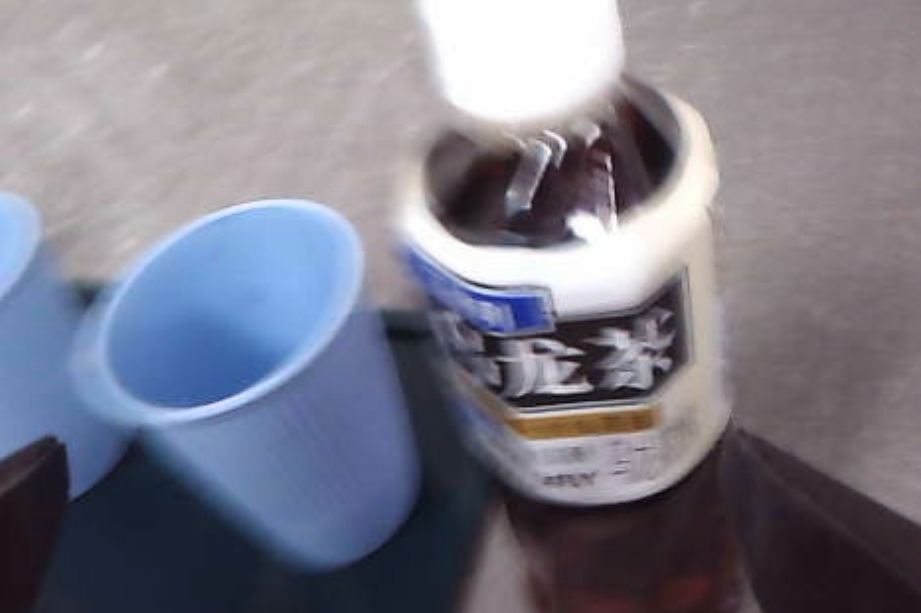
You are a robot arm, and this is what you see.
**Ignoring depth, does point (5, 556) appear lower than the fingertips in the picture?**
Yes

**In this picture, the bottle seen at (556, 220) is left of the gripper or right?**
Right

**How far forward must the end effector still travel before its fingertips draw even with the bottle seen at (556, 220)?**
0.036 m

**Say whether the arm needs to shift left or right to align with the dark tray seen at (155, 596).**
Left

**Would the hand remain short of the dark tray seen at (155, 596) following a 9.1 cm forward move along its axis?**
Yes

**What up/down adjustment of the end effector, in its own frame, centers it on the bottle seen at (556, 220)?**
Up by 0.023 m

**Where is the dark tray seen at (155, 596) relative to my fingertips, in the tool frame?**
Left by 0.084 m, down by 0.154 m, forward by 0.143 m

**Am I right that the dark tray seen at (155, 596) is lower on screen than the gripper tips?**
Yes

